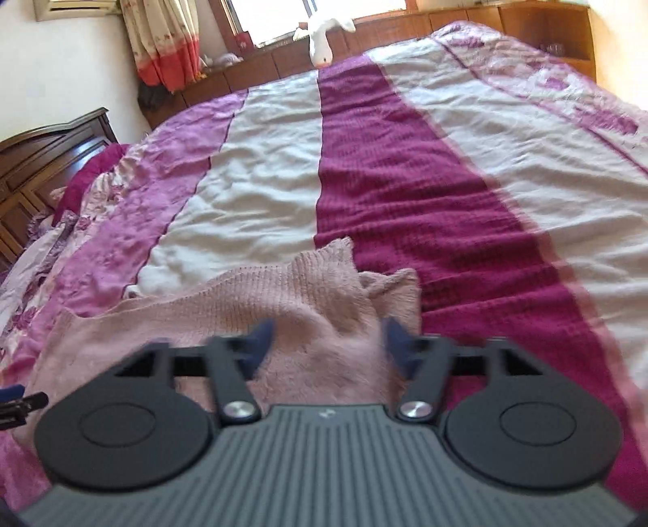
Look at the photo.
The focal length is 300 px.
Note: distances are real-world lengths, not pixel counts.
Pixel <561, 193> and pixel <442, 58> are 65.3 cm apart.
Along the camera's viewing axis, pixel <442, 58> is 65.6 cm out.
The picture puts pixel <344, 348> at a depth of 17.7 cm.
